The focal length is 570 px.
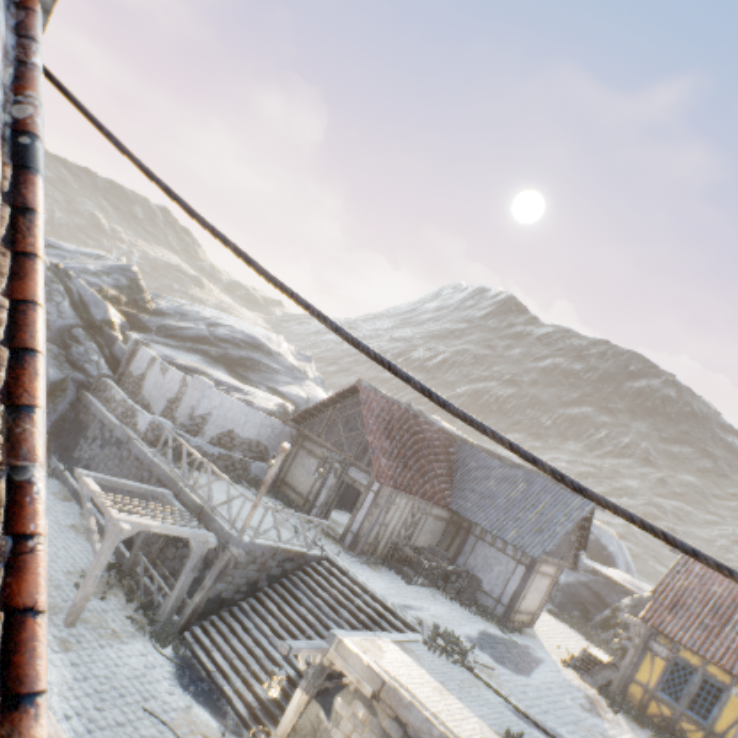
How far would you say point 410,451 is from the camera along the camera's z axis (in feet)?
76.6

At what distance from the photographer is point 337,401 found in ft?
77.2

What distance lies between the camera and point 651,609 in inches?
767

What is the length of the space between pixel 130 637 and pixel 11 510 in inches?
604

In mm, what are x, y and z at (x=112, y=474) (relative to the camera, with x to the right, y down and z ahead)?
(-9940, 4133, 21189)

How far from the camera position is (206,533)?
15.7m

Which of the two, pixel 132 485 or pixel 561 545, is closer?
pixel 132 485

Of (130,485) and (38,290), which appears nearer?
(38,290)

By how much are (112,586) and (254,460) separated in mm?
8923

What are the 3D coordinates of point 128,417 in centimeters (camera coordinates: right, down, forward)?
(-990, 207, 2271)

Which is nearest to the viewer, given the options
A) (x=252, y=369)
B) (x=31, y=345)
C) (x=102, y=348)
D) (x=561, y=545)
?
(x=31, y=345)

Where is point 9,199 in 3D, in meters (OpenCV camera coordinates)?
(-1.42, -0.66, 2.22)

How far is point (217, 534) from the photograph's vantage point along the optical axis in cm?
1647

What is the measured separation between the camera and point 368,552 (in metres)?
21.3

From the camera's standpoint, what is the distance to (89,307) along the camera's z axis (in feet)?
91.9

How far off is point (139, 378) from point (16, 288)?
2489 cm

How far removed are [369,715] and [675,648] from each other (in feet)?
40.7

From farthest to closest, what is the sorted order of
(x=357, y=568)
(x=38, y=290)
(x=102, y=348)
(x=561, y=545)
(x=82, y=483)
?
1. (x=102, y=348)
2. (x=561, y=545)
3. (x=357, y=568)
4. (x=82, y=483)
5. (x=38, y=290)

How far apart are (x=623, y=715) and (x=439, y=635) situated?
23.8ft

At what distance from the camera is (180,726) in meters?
12.0

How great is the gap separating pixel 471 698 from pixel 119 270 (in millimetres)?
31484

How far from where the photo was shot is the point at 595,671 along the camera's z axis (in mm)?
20155

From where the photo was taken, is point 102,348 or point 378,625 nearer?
point 378,625
